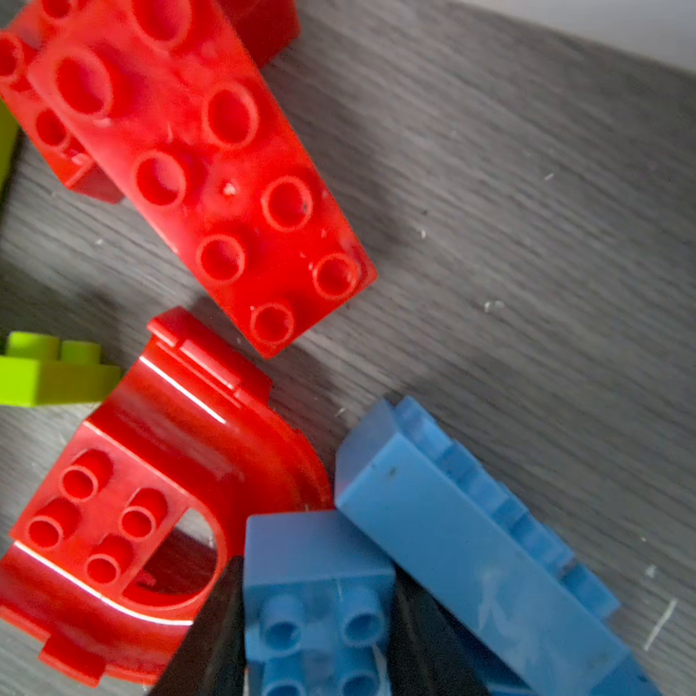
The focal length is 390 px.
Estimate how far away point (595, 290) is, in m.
0.097
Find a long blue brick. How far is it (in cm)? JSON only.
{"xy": [467, 543], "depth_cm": 7.7}
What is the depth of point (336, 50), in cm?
9.4
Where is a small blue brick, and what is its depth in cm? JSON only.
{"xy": [316, 548], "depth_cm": 8.2}
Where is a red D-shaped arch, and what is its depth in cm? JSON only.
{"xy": [173, 476], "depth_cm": 9.5}
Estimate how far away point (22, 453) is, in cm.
12.0
